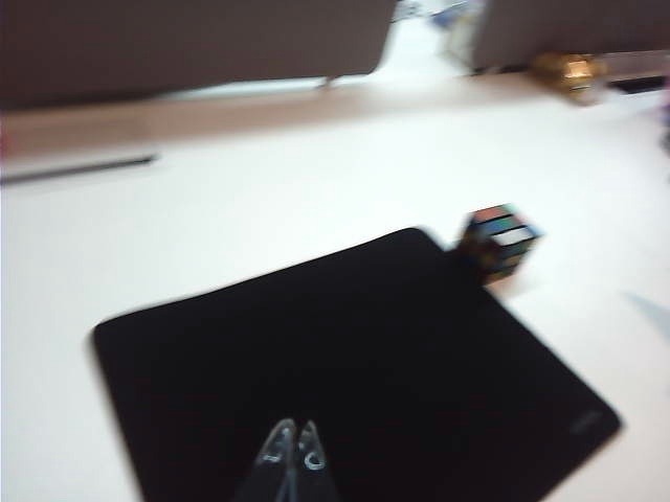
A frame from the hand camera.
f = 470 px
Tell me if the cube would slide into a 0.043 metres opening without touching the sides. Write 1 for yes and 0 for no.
0

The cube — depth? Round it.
0.48 metres

